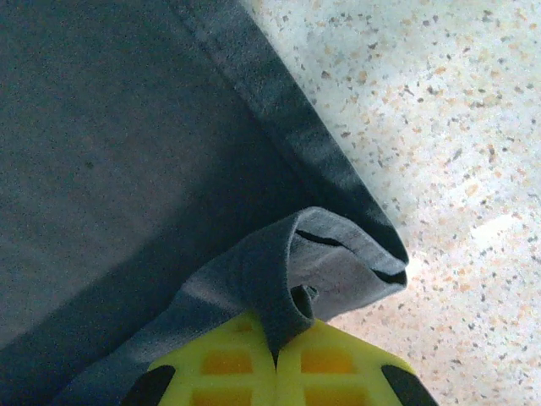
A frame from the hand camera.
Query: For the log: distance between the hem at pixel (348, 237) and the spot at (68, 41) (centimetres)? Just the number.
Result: 14.3
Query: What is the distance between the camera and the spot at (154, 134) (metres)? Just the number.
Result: 0.147
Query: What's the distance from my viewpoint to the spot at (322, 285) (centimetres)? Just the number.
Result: 15.2
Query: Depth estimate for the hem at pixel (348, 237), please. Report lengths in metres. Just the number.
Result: 0.135
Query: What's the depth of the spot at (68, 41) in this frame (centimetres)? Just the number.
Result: 13.9
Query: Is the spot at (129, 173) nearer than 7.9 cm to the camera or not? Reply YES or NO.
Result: NO
